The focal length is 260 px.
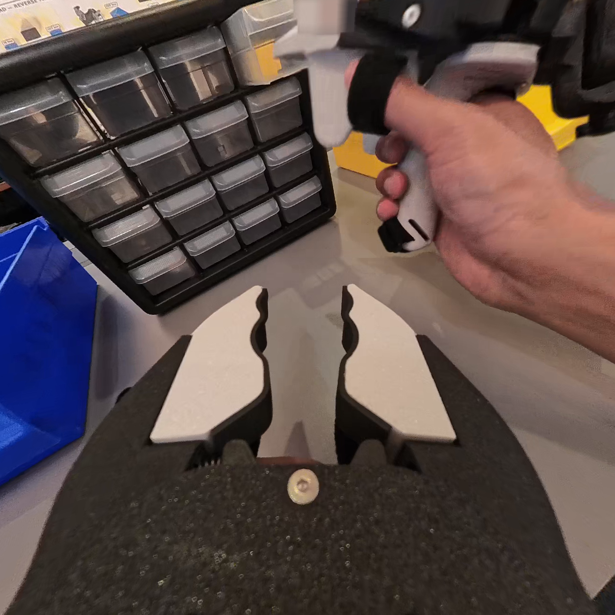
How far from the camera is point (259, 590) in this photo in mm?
38

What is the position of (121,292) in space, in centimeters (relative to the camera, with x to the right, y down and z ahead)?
(-25.9, -2.1, 35.8)

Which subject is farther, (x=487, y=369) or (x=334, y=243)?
(x=334, y=243)

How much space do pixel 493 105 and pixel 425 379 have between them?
138 mm

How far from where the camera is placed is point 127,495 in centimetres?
5.1

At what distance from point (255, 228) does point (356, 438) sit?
28.2 centimetres

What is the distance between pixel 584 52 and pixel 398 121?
0.252 feet

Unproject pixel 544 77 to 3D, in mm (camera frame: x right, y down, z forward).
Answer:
(117, -114, 128)

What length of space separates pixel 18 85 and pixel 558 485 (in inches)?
15.25

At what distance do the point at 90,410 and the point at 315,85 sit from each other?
311 millimetres

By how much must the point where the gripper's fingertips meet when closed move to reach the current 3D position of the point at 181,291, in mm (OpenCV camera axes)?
(-142, -8, 149)

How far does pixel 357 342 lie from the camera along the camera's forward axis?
9.0cm

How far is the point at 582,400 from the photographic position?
15.0 centimetres

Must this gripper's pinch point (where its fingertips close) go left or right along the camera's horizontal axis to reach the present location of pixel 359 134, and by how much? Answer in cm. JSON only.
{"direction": "right", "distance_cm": 7.5}

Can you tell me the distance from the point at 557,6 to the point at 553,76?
0.029 metres

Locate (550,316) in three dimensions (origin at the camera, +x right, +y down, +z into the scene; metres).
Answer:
(0.111, 0.004, 0.119)

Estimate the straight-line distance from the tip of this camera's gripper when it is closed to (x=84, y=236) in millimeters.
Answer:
211

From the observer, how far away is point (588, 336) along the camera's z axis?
112 millimetres

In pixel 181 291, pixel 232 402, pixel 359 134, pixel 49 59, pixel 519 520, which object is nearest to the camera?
pixel 519 520

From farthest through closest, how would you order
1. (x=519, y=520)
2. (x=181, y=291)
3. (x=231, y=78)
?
(x=181, y=291)
(x=231, y=78)
(x=519, y=520)

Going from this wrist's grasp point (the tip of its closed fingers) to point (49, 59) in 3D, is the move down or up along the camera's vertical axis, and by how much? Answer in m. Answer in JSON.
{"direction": "up", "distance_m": 0.148}

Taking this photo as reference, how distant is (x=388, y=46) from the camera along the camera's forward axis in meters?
0.124

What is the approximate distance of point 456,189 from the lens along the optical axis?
0.115 meters

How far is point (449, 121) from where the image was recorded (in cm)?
11.1

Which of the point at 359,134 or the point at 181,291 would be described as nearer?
the point at 181,291

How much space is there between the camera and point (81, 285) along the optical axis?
1.111ft

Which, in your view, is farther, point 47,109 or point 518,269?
point 47,109
